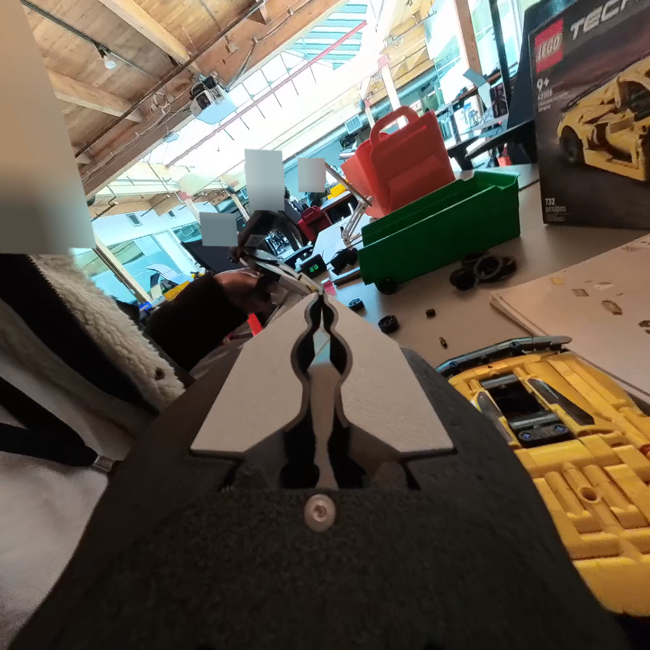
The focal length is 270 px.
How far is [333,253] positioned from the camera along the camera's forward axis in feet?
3.574

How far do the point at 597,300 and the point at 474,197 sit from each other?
25.0 cm

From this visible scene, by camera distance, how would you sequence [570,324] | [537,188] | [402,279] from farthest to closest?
[537,188], [402,279], [570,324]

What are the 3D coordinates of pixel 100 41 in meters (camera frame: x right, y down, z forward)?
(-2.555, -3.230, 3.106)

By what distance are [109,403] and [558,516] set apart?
34.8 centimetres

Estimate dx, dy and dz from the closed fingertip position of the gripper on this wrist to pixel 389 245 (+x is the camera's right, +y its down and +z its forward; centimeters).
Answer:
(12.1, -13.2, 35.4)

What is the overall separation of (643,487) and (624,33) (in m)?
0.436

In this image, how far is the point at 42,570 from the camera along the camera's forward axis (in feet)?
0.598

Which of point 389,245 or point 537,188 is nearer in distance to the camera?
point 389,245

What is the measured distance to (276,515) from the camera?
0.162 ft

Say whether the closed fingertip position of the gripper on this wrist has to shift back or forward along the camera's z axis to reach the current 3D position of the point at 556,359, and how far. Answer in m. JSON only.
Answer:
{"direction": "forward", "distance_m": 0.048}

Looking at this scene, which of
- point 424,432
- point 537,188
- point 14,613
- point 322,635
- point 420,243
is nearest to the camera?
point 322,635

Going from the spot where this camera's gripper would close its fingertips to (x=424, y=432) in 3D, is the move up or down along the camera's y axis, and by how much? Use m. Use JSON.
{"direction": "down", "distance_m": 0.042}

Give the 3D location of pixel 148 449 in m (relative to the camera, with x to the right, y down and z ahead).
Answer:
(-0.042, 0.029, 0.064)

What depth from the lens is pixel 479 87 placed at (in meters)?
2.792

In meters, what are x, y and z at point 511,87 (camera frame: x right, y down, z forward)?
(1.472, -1.878, 2.154)

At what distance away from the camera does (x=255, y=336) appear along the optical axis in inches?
4.00

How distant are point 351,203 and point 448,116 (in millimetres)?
1995

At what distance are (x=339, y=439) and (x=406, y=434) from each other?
249 millimetres

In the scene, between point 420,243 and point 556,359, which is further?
point 420,243

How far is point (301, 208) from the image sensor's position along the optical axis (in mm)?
3502

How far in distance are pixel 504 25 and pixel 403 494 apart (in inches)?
284.75

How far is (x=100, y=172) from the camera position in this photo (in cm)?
446.6

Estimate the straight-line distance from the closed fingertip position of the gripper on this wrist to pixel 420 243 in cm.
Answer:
41.2

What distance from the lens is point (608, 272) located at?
30.3cm

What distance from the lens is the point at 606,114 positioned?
1.048ft

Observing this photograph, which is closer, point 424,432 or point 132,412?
point 424,432
